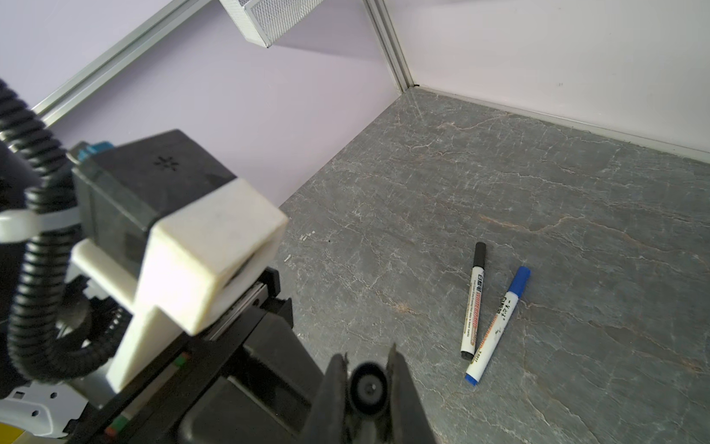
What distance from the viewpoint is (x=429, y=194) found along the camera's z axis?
1.606 ft

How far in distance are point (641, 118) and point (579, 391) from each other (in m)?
0.341

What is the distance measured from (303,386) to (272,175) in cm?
61.8

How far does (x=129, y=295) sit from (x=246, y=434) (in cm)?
6.3

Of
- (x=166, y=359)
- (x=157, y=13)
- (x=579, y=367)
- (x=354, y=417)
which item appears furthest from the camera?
(x=157, y=13)

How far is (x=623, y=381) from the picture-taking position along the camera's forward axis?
0.256m

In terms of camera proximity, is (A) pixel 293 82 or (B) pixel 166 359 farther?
(A) pixel 293 82

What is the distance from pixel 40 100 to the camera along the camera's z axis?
1.541 ft

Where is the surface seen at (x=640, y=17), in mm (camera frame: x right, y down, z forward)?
(319, -214, 300)

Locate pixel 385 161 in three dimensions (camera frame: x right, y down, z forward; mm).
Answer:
(66, -120, 600)

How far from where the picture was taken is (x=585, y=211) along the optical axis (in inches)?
13.70

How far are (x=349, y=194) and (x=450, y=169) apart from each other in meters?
0.209

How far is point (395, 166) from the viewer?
0.577 m

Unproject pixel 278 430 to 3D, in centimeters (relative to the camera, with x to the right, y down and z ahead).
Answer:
(-2.9, 7.3, 11.4)

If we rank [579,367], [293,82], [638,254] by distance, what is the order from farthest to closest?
[293,82]
[638,254]
[579,367]

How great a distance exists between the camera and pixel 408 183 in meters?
0.529

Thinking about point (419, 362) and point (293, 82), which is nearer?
point (419, 362)

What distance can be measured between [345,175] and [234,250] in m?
0.577

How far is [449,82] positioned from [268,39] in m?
0.396

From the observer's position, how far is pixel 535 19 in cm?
39.1

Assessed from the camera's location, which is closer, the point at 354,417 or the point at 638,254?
the point at 354,417

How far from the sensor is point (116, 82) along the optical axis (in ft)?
1.653

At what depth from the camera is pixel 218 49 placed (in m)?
0.546
